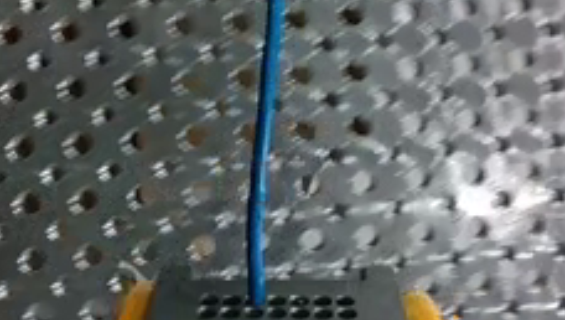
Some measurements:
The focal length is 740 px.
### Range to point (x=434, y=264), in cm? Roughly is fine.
About 27 centimetres.

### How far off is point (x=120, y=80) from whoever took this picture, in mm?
Somewhere near 264 millimetres.

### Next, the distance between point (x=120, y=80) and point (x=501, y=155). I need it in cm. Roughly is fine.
Estimated: 14 centimetres.

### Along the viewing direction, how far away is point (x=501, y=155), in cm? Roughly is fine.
27 centimetres from the camera.

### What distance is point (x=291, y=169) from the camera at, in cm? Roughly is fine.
That's 27 centimetres.

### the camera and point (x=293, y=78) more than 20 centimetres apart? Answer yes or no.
Yes

